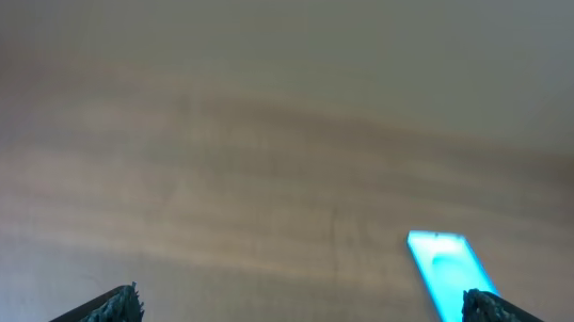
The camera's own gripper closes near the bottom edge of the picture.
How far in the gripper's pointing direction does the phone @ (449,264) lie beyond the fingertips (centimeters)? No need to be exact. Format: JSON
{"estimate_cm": 19}
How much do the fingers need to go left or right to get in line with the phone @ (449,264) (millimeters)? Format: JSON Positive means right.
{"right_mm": 136}
